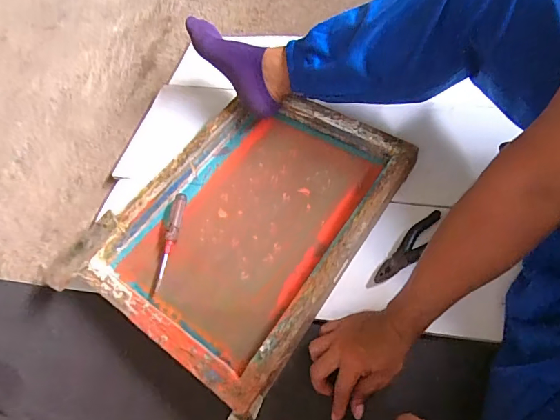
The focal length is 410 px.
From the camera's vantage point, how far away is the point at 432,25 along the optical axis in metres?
0.525

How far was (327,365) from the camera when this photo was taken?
0.520m

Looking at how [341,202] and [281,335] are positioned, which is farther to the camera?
[341,202]

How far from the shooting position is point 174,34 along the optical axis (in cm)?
94.9

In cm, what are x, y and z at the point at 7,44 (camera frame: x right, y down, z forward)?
(-64.6, -40.4, 106.8)

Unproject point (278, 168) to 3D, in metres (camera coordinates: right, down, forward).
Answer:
(0.001, -0.073, 0.711)

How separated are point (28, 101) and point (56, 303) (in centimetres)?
50.7

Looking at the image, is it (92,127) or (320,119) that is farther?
(92,127)

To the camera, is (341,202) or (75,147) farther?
(75,147)

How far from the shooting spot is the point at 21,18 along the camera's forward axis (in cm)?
109.8

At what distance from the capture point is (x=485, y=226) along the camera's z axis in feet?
1.336

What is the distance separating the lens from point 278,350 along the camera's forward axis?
0.552 meters

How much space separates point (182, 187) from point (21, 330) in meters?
0.306

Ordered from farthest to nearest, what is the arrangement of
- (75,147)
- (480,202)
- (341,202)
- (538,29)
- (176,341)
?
(75,147)
(341,202)
(176,341)
(538,29)
(480,202)

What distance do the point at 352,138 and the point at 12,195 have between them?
2.088ft

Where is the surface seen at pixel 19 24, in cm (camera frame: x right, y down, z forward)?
(-63.4, -46.5, 109.0)

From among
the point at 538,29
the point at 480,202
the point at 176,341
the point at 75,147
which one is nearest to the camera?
the point at 480,202

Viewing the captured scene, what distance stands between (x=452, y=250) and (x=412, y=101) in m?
0.314

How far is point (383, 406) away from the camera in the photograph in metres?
0.520

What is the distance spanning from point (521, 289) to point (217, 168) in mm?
525

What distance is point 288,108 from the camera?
734 millimetres

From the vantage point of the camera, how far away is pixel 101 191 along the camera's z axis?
0.801 metres

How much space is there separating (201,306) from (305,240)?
17.9cm
